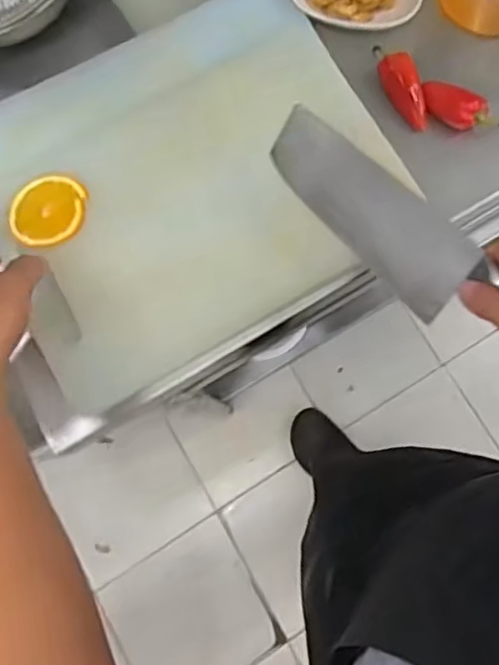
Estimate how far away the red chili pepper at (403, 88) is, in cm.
69.1
